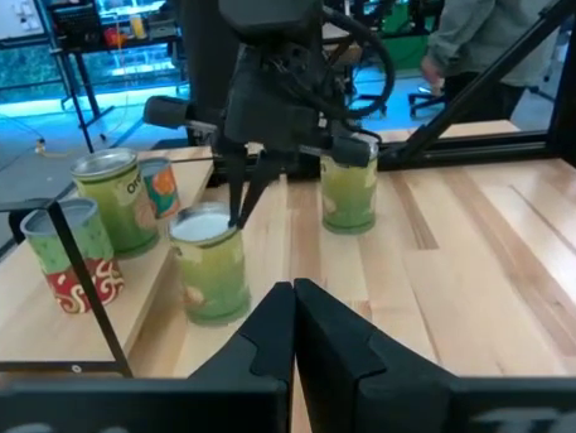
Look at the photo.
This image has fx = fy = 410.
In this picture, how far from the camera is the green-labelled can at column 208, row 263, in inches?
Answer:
14.2 in
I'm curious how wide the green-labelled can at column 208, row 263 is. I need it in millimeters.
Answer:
59 mm
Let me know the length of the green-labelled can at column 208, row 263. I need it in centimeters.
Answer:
11.2 cm
